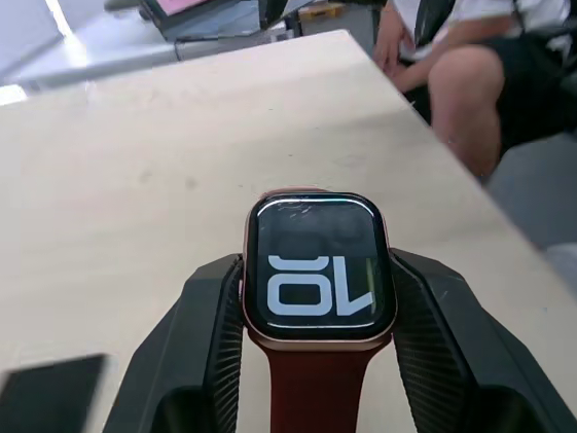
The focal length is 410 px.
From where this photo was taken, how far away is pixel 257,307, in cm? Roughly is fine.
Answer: Around 9 centimeters.
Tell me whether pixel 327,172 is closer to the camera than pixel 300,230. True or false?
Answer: False.
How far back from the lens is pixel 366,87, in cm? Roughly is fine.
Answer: Around 60 centimeters.
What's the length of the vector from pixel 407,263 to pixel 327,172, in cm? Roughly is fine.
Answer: Around 27 centimeters.
